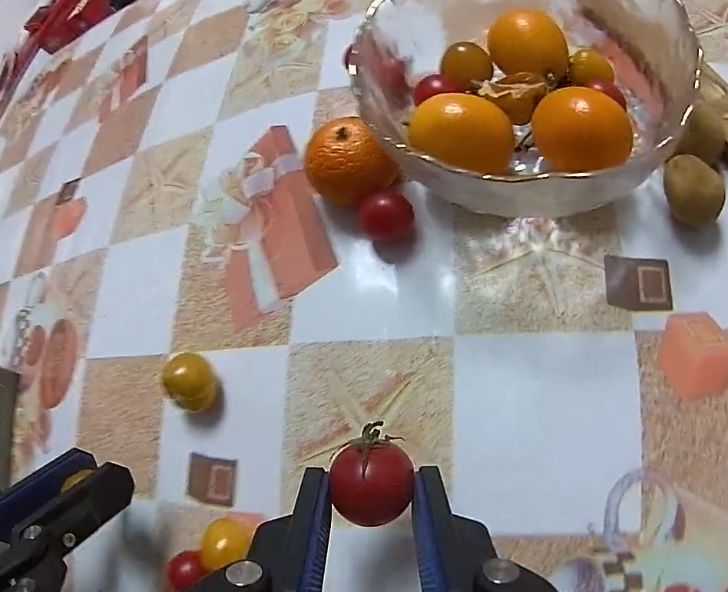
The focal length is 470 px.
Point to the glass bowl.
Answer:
[672, 32]

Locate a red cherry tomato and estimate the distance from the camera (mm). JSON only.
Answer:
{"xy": [385, 214], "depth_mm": 169}

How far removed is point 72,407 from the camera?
8.44 inches

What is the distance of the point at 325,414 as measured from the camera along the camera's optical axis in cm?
16.5

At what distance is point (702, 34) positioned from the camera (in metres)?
0.168

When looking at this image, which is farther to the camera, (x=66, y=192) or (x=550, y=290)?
(x=66, y=192)

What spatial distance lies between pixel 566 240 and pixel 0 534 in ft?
0.776

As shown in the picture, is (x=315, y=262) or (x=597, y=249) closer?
(x=597, y=249)

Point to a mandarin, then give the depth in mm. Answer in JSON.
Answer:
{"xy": [348, 161], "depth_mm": 170}

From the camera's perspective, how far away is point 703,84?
14.9 centimetres

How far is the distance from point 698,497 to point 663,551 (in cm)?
2.1

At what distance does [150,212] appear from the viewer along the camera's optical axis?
241 millimetres

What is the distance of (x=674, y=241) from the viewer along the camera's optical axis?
145 millimetres

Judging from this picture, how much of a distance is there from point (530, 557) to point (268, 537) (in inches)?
3.46

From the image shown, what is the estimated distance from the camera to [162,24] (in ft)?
1.114

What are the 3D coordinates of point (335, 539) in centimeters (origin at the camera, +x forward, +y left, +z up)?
(14.7, 1.0, -8.3)

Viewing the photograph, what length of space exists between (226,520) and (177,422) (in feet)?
0.180

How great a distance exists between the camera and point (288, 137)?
0.221 metres

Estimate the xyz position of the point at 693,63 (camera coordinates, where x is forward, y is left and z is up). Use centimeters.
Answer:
(11.6, -10.8, 8.3)

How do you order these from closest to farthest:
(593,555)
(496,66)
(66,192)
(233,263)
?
(593,555), (496,66), (233,263), (66,192)
